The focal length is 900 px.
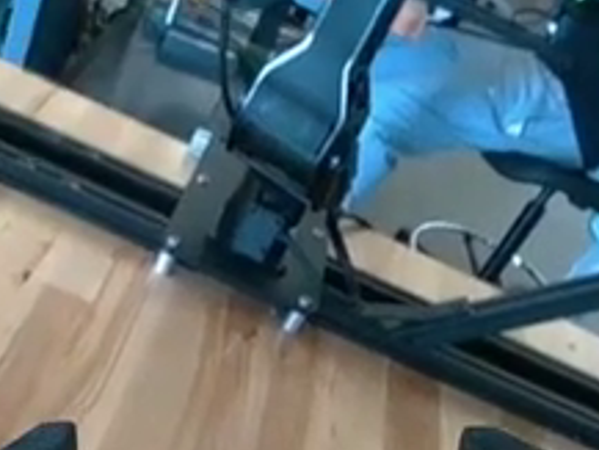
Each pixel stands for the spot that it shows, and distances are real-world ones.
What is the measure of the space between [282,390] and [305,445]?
0.158ft

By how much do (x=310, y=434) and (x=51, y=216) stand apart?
249 millimetres

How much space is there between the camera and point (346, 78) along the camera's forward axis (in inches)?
23.87

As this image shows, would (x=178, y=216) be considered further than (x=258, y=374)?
Yes

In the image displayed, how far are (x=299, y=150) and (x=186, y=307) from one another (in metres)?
0.14

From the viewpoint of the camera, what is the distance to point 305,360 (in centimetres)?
64.1

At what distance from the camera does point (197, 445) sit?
20.66 inches

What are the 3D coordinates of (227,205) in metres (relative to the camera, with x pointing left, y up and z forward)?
(0.055, 0.014, 0.674)

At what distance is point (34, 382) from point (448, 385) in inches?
12.94

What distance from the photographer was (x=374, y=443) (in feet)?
1.96

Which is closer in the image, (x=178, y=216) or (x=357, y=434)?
(x=357, y=434)

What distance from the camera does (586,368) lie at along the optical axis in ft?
2.58

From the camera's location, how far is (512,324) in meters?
0.67

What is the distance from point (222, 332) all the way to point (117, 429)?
13.7cm

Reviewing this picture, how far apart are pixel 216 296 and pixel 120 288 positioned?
0.251 ft

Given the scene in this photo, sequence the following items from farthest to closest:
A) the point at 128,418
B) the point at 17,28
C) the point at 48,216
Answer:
1. the point at 17,28
2. the point at 48,216
3. the point at 128,418

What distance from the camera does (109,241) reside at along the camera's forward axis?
0.66m

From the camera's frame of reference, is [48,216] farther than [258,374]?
Yes

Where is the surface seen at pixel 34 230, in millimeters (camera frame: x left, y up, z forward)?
(191, -4, 629)

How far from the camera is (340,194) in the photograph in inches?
25.72

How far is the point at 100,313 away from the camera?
1.919 feet

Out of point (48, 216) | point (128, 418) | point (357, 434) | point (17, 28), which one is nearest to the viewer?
point (128, 418)

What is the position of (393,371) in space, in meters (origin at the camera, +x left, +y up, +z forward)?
(-0.069, -0.111, 0.679)
